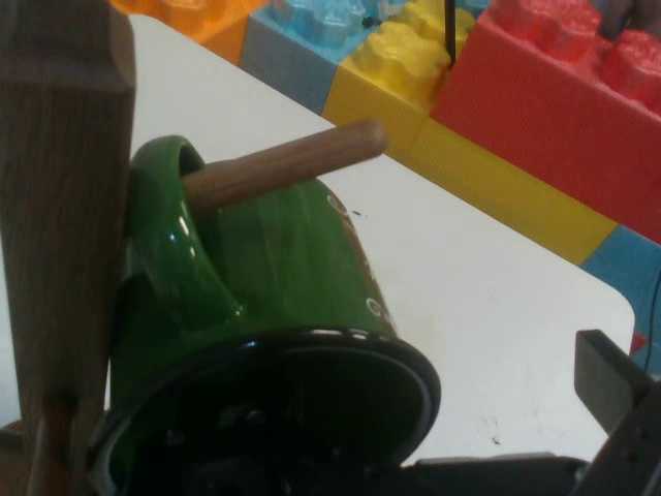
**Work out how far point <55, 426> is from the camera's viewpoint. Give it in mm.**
Somewhere near 172 millimeters.

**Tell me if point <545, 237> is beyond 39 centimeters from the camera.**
Yes

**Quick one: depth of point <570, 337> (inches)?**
21.7 inches.

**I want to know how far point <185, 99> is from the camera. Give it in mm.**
596 millimeters from the camera.

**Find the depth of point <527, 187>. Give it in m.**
Somewhere near 0.899 meters.

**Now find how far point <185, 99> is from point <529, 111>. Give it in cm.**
The distance is about 46.4 centimeters.

